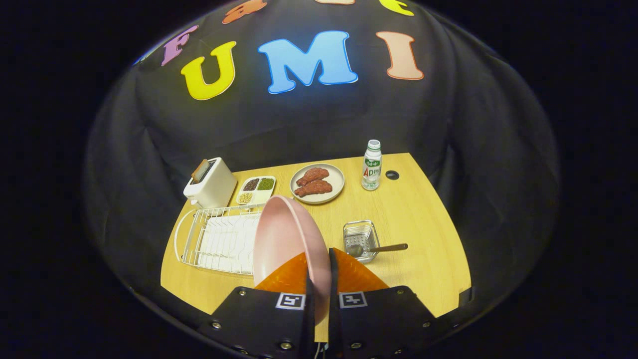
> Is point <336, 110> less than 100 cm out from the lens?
yes
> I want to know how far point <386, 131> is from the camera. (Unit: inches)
25.7 in
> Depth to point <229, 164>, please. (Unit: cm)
76.0 cm
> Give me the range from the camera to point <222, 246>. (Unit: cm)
43.2 cm
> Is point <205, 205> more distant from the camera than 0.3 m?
yes
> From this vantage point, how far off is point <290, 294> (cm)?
6.5 cm
